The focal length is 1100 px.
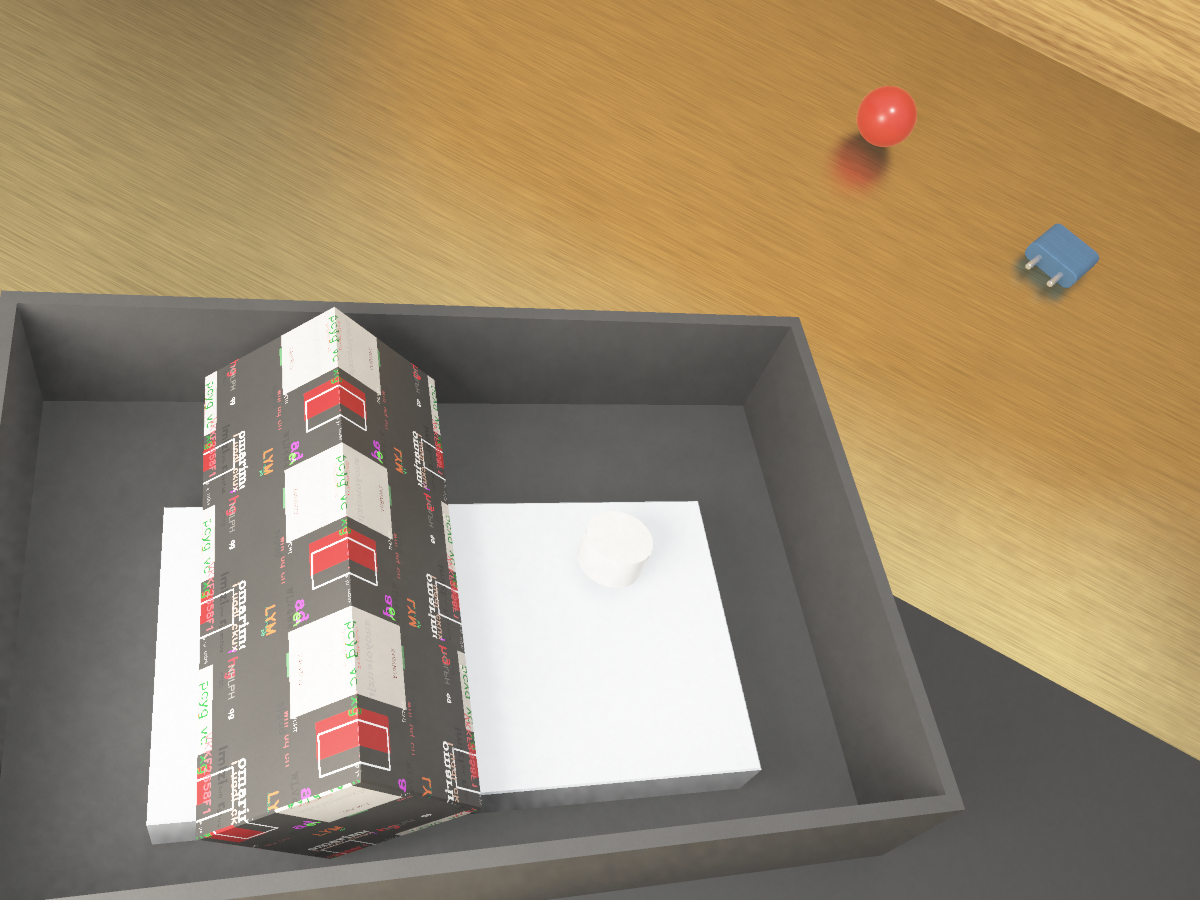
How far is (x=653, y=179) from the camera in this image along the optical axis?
2.408 ft

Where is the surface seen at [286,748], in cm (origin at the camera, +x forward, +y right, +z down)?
(38.8, -11.0, 10.5)

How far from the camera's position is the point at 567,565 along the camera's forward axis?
517 millimetres

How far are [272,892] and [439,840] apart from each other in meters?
0.103

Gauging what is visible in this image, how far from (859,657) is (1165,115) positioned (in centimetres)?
68.1

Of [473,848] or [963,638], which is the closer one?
[473,848]

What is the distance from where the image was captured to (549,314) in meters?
0.543

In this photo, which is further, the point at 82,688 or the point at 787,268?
the point at 787,268

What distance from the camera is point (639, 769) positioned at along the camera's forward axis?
1.546ft

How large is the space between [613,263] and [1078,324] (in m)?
0.333

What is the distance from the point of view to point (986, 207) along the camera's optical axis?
2.655 feet

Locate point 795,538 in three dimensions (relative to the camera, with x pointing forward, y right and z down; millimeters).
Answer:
(578, 102, 46)

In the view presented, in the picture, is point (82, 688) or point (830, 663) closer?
point (82, 688)

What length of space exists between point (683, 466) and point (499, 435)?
10.2 centimetres

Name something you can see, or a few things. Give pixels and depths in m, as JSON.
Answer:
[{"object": "ball", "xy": [886, 116], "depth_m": 0.783}]

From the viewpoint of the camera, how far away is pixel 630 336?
1.852ft

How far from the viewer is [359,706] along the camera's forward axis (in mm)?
381

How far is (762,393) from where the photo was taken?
24.17 inches
